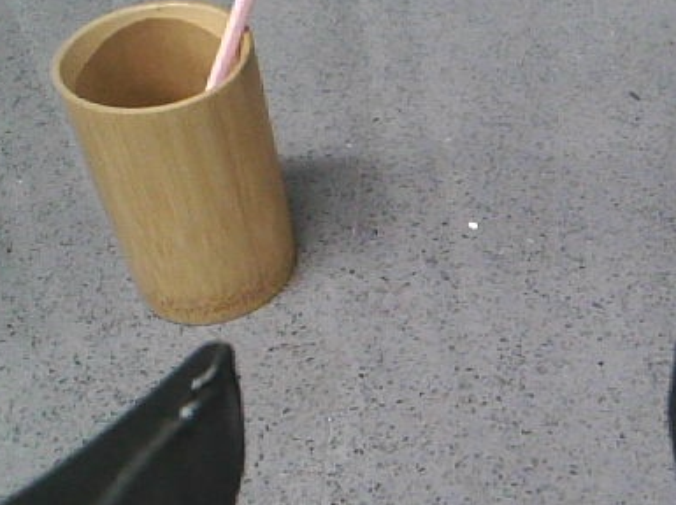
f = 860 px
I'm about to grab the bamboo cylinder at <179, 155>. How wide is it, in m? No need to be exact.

0.07 m wide.

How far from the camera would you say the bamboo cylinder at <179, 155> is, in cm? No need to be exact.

Maybe 34 cm.

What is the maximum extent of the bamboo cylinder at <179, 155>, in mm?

I make the bamboo cylinder at <179, 155> about 148 mm.

